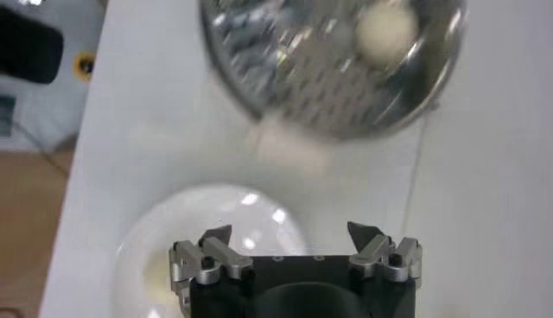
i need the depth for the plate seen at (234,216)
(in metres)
I'd estimate 0.468 m.
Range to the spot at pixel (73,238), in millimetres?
The camera is 414 mm from the spot at pixel (73,238).
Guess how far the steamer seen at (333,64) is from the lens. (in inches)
14.3 in, roughly.
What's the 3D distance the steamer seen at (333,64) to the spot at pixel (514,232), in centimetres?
It's about 61.3 cm.
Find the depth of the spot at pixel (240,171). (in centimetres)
About 47.9 cm from the camera.
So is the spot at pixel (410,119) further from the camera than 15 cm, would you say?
yes
